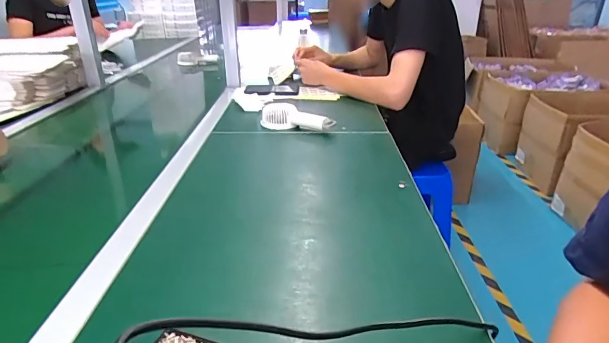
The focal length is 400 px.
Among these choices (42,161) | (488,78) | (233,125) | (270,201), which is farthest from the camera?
(488,78)

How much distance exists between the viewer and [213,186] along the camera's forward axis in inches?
25.42

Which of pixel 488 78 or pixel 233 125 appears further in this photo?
pixel 488 78

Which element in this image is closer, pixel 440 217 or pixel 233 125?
pixel 233 125

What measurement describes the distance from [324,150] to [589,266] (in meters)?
0.504

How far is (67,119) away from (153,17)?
0.959 metres

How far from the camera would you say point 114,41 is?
160.4 cm

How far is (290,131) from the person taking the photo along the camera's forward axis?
0.866 metres

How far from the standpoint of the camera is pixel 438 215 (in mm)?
1354

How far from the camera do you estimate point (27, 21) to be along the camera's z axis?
1450mm

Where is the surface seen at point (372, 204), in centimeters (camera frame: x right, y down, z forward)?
(10.3, 5.0, 60.9)

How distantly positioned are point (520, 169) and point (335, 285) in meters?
1.955

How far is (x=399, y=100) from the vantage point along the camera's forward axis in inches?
39.76

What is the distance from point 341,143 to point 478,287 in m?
0.963

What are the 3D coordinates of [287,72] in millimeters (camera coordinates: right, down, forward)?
(-54, -308, 1244)

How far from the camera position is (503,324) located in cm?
133.4

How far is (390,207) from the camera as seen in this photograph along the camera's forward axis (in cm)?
60.4

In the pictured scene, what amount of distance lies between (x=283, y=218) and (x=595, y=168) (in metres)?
1.740

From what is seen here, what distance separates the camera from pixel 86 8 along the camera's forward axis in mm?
1028

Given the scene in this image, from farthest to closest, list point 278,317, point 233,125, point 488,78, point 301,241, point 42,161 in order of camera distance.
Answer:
point 488,78 → point 42,161 → point 233,125 → point 301,241 → point 278,317

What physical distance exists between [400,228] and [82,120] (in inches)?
37.77

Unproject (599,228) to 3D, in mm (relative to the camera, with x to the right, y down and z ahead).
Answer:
(242, 46, 326)

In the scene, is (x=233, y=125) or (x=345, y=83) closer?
(x=233, y=125)
